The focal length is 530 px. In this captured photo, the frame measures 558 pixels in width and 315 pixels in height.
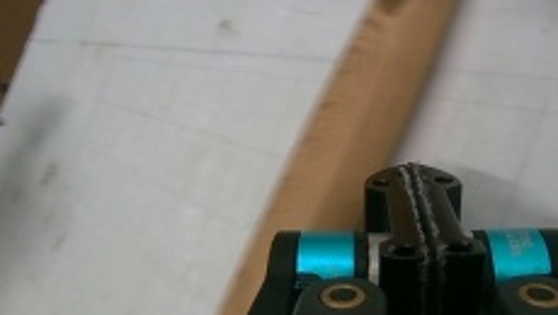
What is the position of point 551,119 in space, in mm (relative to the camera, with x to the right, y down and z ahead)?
(52, -7, 94)

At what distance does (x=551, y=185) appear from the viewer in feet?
0.30

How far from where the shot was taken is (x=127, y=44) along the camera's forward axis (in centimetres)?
28.5

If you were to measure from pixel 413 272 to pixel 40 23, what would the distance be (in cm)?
45.5

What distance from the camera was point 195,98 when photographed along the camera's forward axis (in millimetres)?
208

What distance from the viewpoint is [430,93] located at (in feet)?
0.39

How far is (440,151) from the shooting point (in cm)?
11.2

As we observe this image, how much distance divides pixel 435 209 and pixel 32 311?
0.25 metres

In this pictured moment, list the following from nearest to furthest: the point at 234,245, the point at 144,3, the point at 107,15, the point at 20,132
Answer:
the point at 234,245 → the point at 144,3 → the point at 107,15 → the point at 20,132

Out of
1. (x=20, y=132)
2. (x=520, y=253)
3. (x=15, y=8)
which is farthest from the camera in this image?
(x=15, y=8)

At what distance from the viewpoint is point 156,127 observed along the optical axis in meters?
0.23

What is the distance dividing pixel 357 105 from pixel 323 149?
1.2 centimetres

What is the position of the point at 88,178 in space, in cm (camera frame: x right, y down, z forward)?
(-8.9, 1.0, 26.6)

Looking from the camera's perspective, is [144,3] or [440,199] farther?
[144,3]

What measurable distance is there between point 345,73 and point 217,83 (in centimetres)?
8.9

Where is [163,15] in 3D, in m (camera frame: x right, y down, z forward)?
(-0.052, -0.066, 0.261)

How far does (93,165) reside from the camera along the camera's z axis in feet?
0.87

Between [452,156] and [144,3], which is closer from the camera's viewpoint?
[452,156]

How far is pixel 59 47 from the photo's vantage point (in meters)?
0.39

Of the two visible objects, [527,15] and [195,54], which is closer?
[527,15]

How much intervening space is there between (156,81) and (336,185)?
156mm

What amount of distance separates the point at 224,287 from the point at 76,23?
0.28m

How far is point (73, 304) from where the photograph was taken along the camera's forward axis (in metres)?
0.23
